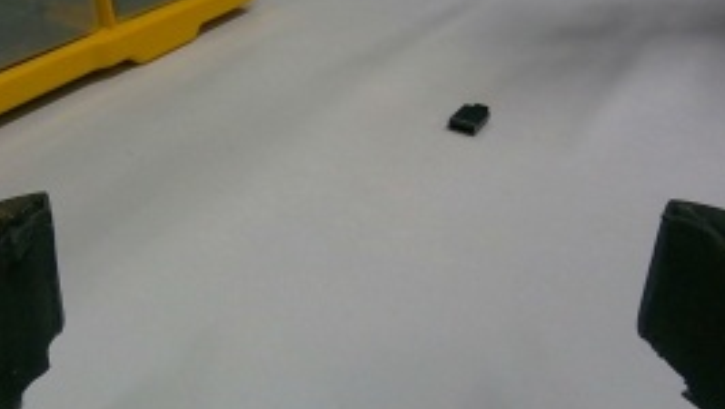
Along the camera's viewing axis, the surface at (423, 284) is 21.3 centimetres out.
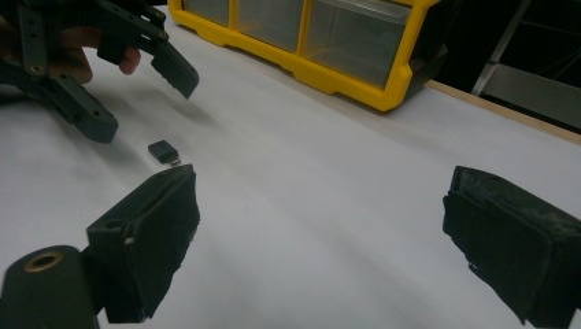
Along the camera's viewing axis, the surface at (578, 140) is 35.0 centimetres out.
